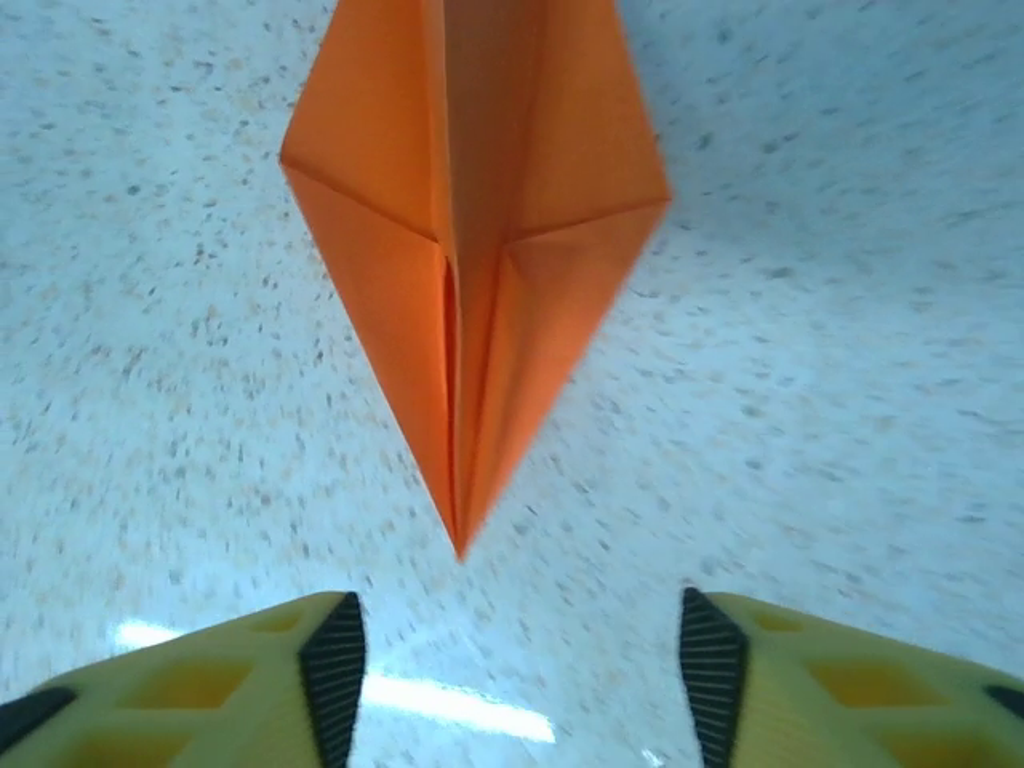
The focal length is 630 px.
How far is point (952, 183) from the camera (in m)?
0.193
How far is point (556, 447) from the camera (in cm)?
20.1
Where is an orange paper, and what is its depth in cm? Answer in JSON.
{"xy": [471, 160], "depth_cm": 16.0}
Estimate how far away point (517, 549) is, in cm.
20.3
